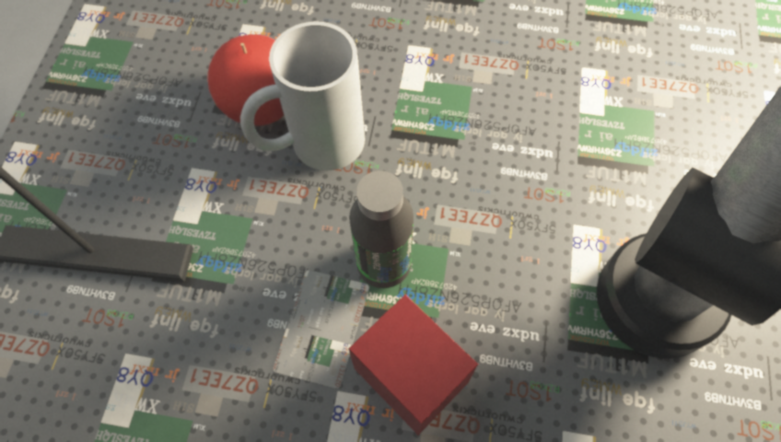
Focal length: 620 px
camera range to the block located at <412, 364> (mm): 413
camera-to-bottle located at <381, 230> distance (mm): 416
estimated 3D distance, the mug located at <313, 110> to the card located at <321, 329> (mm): 170
